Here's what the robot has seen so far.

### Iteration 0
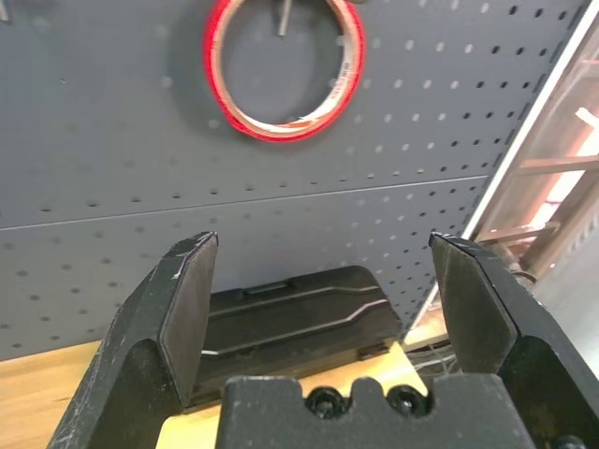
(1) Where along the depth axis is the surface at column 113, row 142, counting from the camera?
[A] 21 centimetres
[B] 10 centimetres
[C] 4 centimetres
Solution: [A] 21 centimetres

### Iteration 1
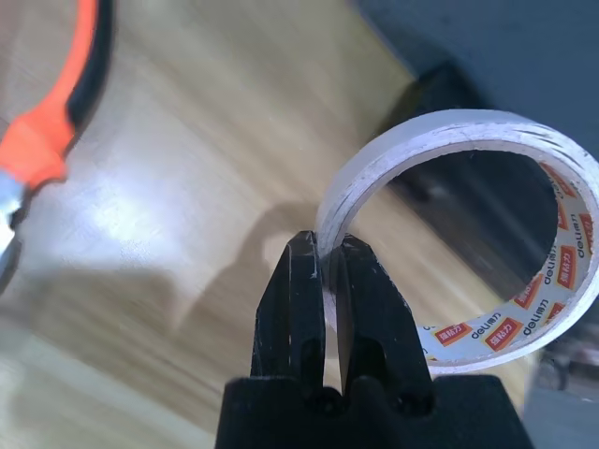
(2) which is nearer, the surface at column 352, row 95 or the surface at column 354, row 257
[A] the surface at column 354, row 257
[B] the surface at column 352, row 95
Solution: [A] the surface at column 354, row 257

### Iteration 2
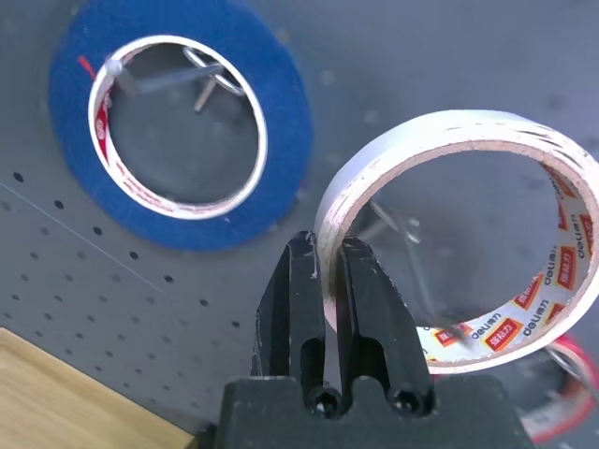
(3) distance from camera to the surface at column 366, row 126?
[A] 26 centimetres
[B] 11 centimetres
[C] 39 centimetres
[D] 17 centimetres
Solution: [D] 17 centimetres
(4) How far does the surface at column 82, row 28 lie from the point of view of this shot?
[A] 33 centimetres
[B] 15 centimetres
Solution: [B] 15 centimetres
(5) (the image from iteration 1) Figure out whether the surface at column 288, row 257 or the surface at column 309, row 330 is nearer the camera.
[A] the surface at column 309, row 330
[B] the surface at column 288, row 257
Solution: [A] the surface at column 309, row 330
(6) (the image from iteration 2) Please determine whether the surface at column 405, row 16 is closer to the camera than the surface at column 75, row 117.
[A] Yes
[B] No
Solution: [A] Yes

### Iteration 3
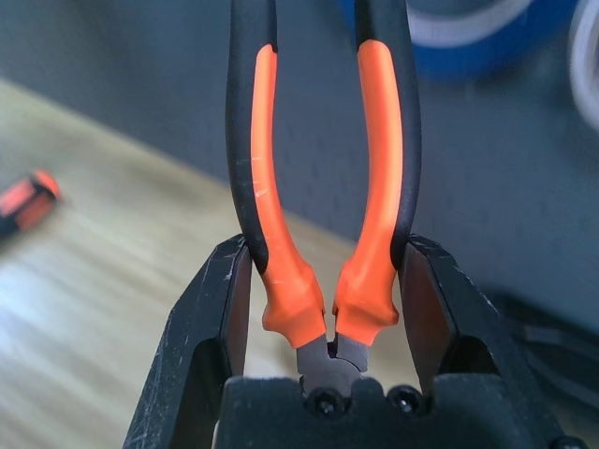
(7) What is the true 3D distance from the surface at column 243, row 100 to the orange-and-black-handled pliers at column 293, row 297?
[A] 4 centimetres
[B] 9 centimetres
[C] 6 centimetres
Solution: [C] 6 centimetres
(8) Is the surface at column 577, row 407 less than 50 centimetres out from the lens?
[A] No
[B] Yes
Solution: [B] Yes
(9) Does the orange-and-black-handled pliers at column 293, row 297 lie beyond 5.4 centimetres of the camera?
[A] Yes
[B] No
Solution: [A] Yes

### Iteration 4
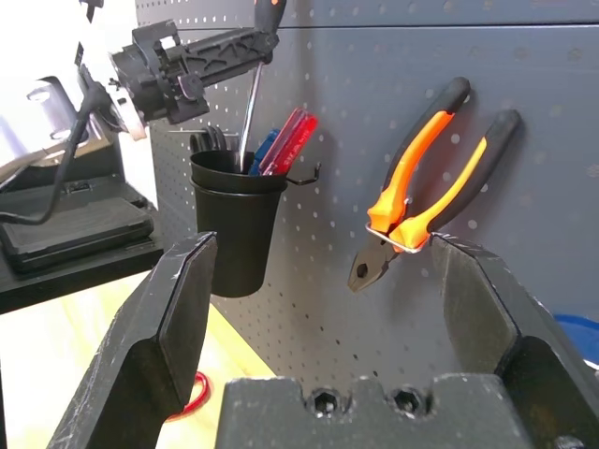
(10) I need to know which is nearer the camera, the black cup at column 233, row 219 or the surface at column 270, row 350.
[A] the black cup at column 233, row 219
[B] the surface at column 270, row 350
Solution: [A] the black cup at column 233, row 219

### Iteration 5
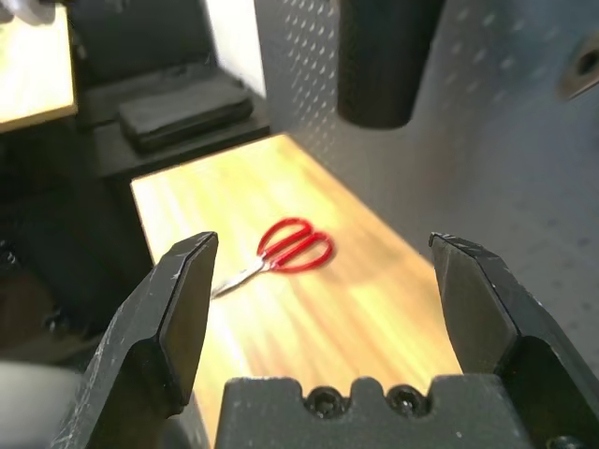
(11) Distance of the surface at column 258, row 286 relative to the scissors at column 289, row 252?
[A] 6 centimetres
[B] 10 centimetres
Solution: [A] 6 centimetres
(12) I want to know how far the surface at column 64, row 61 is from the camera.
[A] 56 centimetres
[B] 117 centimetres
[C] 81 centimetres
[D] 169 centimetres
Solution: [C] 81 centimetres
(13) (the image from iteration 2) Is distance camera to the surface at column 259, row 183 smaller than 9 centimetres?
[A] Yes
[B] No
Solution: [B] No
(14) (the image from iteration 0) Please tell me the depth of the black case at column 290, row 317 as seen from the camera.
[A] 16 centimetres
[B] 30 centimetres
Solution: [B] 30 centimetres
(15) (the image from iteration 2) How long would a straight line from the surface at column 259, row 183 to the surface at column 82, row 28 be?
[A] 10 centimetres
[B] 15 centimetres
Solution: [A] 10 centimetres
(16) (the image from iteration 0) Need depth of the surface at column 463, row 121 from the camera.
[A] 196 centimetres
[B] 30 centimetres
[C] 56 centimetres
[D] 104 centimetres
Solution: [B] 30 centimetres
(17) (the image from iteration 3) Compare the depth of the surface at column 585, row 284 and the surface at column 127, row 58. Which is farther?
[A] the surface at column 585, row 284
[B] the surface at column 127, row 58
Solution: [B] the surface at column 127, row 58
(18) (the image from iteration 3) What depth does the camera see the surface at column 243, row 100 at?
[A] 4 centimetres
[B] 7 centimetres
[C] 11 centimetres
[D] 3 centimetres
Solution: [C] 11 centimetres
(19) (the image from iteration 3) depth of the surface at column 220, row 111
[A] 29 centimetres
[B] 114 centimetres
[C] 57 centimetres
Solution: [A] 29 centimetres
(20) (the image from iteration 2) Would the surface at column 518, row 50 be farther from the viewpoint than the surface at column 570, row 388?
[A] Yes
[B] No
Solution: [B] No
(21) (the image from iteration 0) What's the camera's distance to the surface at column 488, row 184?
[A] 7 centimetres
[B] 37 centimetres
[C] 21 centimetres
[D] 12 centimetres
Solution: [B] 37 centimetres
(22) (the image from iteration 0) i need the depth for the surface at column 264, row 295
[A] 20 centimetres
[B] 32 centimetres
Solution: [B] 32 centimetres
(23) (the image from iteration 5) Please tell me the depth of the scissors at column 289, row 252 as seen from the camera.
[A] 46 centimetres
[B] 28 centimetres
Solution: [A] 46 centimetres
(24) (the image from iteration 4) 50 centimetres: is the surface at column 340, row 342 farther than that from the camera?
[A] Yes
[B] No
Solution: [B] No
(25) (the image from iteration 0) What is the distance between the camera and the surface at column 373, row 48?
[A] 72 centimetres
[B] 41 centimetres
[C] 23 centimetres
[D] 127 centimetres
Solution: [C] 23 centimetres
